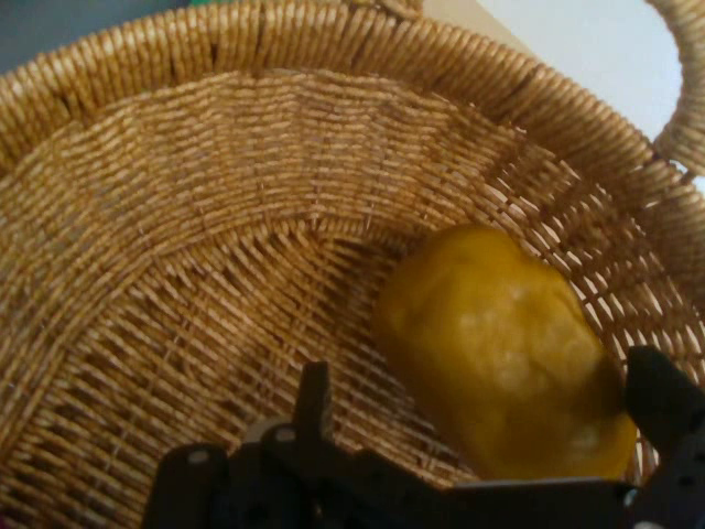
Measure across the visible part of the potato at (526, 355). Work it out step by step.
Physical size ~ 5.4 cm
Opposite edges: (431, 422), (584, 315)
Size in pixels = sqrt((584 - 431)**2 + (422 - 315)**2) = 187 px
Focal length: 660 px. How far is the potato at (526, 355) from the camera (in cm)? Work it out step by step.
Distance = focal length * physical size / size in pixels = 660 * 5.4 / 187 = 19.1 cm
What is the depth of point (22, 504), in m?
0.201
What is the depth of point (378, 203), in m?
0.238
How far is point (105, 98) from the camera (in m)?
0.177
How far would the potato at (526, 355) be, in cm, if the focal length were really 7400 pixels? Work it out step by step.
Distance = focal length * physical size / size in pixels = 7400 * 5.4 / 187 = 213.7 cm
